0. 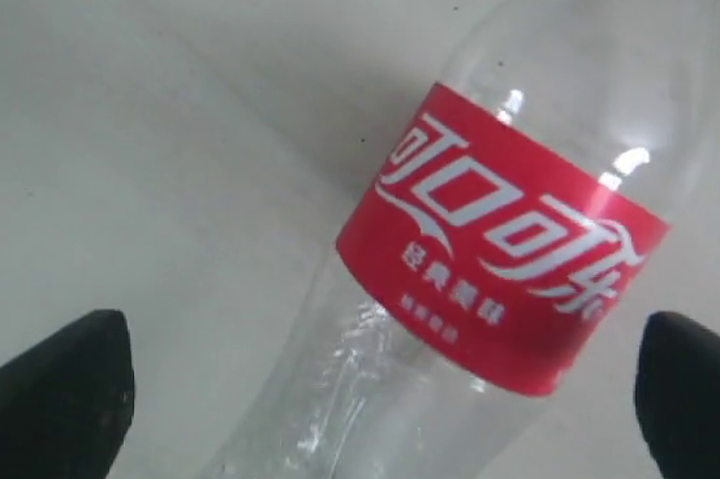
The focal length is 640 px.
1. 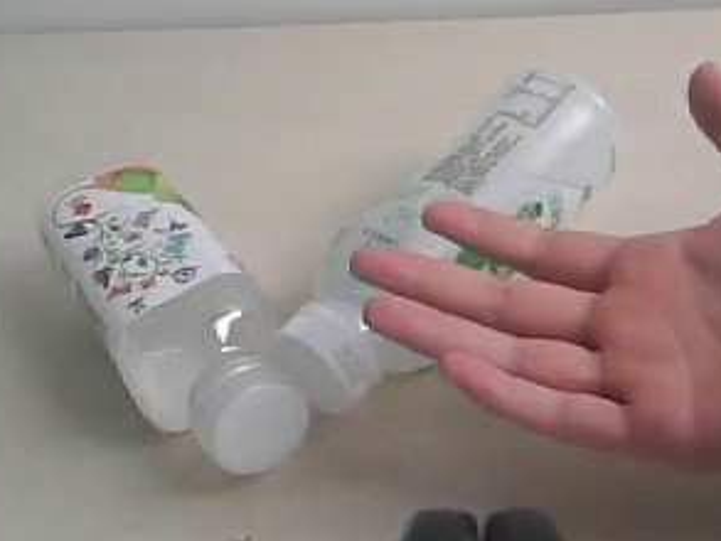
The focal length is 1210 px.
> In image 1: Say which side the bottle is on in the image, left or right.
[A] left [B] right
[A]
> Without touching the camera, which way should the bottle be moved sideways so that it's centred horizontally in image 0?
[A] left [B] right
[A]
